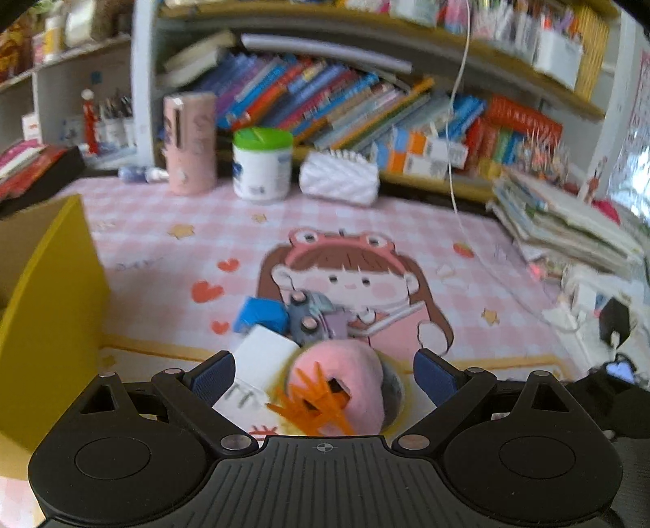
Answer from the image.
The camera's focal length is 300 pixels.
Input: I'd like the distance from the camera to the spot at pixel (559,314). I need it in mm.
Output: I'd estimate 342 mm.
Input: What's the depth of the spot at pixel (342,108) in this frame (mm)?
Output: 511 mm.
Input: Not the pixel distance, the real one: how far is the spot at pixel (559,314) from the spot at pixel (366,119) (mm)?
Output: About 476 mm apart.
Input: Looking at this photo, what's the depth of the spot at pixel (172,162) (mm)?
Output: 411 mm, roughly.
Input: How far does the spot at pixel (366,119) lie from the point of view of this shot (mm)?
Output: It's roughly 519 mm from the lens.
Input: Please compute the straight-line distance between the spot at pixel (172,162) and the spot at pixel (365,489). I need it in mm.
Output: It's about 498 mm.
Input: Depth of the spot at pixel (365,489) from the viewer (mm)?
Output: About 46 mm from the camera.
